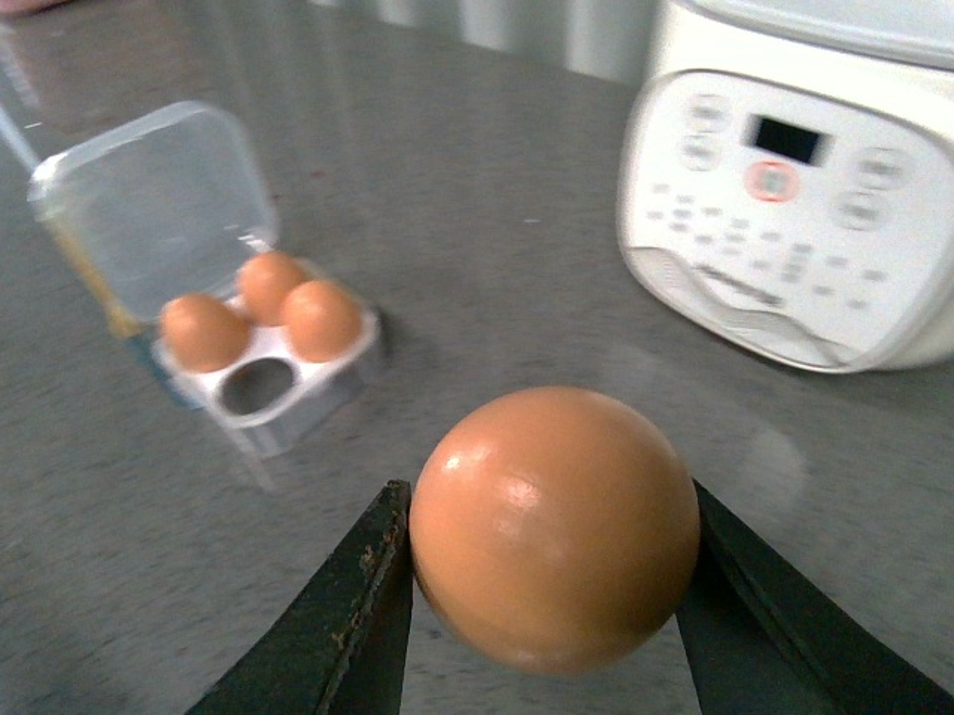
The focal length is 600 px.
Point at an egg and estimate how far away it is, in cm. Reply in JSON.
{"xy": [555, 507], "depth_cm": 7.5}
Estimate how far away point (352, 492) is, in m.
0.30
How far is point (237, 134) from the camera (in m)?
0.31
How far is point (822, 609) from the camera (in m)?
0.07
